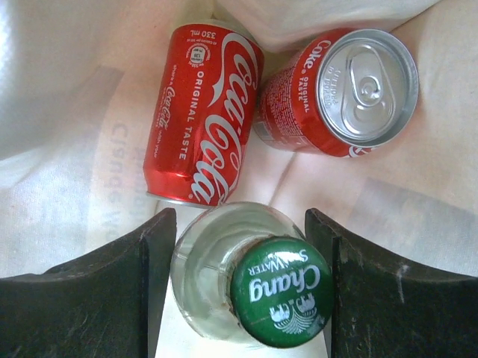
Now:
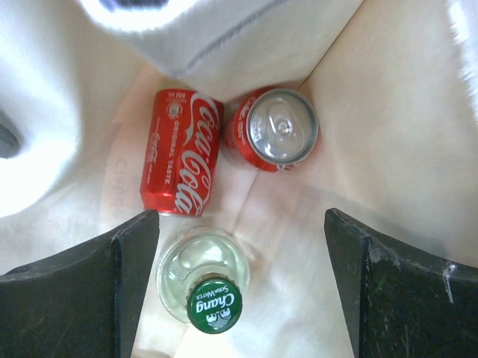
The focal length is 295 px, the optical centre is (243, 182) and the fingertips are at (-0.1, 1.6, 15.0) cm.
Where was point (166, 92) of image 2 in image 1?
[187, 28]
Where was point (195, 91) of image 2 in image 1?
[230, 29]
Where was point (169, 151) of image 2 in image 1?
[187, 114]
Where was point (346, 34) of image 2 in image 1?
out of view
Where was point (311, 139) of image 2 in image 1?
[404, 112]
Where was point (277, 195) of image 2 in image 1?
[323, 187]
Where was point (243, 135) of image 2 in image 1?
[307, 97]
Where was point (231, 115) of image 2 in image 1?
[278, 70]
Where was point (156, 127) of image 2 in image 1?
[170, 79]
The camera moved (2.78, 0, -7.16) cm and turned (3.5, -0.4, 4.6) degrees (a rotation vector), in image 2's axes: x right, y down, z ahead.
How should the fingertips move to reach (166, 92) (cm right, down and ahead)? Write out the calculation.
Same point in image 1: (187, 28)
Lens distortion: small
With the camera's turn undone = (187, 28) rotated by (-3.5, 0.4, -4.6) degrees = (180, 55)
Shift in y = 55 − 92 = -37 px
Pixels from centre = 55 − 182 = -127 px
Depth = (focal length × move down − pixels from centre × move ahead) / shift = (295 × 0 − (-127) × (-7.16)) / (-37) = (0 − 909.32) / (-37) = -909.32 / (-37) = 24.6 cm
Right of the camera ≈ -6.5 cm
Down from the camera ≈ -7.7 cm
Offset = (right, down, depth) − fingertips = (-6.5, -7.7, 24.6) − (-0.1, 1.6, 15.0) = (-6.4, -9.3, 9.6) cm
Between the fingers? no
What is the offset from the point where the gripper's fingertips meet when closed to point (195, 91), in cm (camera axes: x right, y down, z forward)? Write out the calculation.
Same point in image 1: (230, 29)
Lens distortion: small
With the camera's turn undone = (230, 29) rotated by (-3.5, 0.4, -4.6) degrees = (221, 53)
Shift in y = 53 − 91 = -38 px
Pixels from centre = 53 − 182 = -129 px
Depth = (focal length × move down − pixels from centre × move ahead) / shift = (295 × 0 − (-129) × (-7.16)) / (-38) = (0 − 923.64) / (-38) = -923.64 / (-38) = 24.3 cm
Right of the camera = (x − centre x) × depth / focal length = (195 − 243) × 24.3 / 295 = -4.0 cm
Down from the camera = (y − centre y) × depth / focal length = (91 − 182) × 24.3 / 295 = -7.5 cm
Offset = (right, down, depth) − fingertips = (-4.0, -7.5, 24.3) − (-0.1, 1.6, 15.0) = (-3.9, -9.1, 9.3) cm
Between the fingers? no
